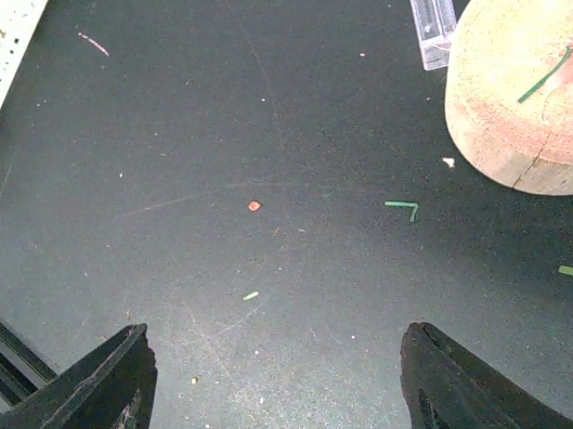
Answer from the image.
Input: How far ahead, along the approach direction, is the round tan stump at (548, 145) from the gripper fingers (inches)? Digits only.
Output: 3.1
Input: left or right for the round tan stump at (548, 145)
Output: right
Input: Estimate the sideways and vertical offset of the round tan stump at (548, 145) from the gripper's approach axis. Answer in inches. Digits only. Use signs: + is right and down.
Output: (4.0, -0.8)
